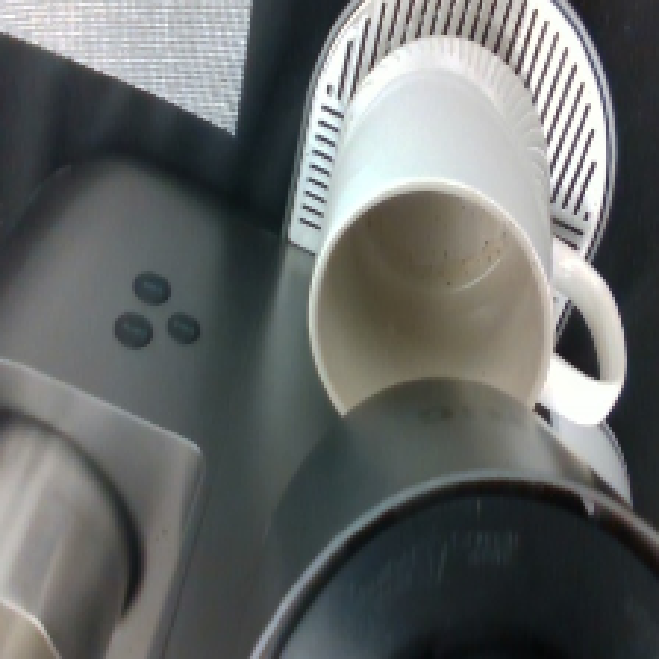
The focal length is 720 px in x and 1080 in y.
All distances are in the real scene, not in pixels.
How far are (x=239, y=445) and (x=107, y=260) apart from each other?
9.5cm

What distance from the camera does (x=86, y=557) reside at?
0.984 ft

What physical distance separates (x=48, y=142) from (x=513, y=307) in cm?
26.3

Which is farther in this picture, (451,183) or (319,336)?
(319,336)

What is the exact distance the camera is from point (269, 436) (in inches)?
12.09

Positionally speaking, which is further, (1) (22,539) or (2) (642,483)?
(2) (642,483)

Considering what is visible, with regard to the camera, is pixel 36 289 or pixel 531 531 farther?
pixel 36 289

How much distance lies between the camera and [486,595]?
13.4 cm

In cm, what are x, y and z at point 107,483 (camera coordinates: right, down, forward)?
(-10.0, 4.4, 31.1)

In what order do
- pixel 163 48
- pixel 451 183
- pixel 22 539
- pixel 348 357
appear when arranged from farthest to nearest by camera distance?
pixel 163 48 > pixel 348 357 > pixel 22 539 > pixel 451 183

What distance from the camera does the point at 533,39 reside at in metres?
0.32

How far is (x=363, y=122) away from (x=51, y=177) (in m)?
0.18

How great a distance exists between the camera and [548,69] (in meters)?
0.32

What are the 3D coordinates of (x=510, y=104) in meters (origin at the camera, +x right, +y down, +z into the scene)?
(0.073, -0.064, 0.310)

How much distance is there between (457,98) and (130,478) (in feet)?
0.57

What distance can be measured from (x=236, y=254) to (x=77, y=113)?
10.9cm

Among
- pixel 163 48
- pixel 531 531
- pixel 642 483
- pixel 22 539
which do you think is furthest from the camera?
pixel 642 483

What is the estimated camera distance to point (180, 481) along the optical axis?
0.30 metres

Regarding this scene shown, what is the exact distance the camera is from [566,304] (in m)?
0.37

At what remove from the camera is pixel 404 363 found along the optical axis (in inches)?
13.26

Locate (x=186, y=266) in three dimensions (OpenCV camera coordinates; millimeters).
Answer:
(-75, -21, 352)

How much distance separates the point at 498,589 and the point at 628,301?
0.28m

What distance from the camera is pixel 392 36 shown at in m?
0.33
